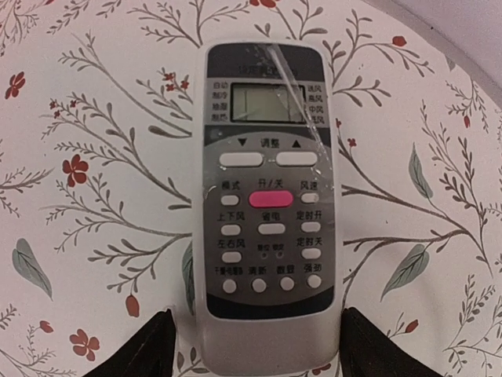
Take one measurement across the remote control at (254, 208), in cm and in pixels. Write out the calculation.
Physical size: about 4.8 cm
Opposite edges: (194, 209), (334, 207)
Size in the image = sqrt((334 - 194)^2 + (209 - 207)^2) = 140 px
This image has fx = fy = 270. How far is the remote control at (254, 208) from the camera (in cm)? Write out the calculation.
Distance from the camera = focal length * physical size / size in the image = 270 * 4.8 / 140 = 9.3 cm
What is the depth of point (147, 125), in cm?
10.5
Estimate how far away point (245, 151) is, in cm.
9.0
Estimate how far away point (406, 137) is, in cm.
11.4
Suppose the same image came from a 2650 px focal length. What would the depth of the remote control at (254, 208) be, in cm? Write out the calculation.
Distance from the camera = focal length * physical size / size in the image = 2650 * 4.8 / 140 = 90.9 cm
